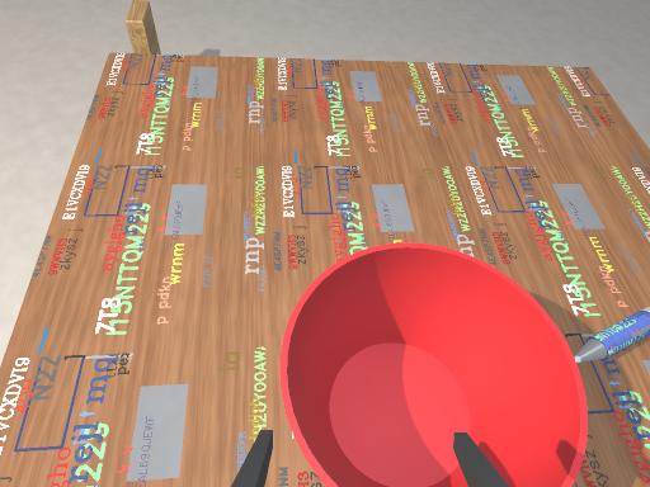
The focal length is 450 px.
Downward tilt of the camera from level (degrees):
54°
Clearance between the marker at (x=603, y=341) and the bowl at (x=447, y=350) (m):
0.070 m
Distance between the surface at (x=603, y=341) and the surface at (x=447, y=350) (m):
0.114 m
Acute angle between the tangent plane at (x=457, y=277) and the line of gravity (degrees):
15°
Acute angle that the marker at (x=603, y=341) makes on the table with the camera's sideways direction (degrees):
26°
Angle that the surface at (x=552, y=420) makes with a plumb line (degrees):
15°
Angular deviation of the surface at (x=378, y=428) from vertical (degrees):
90°
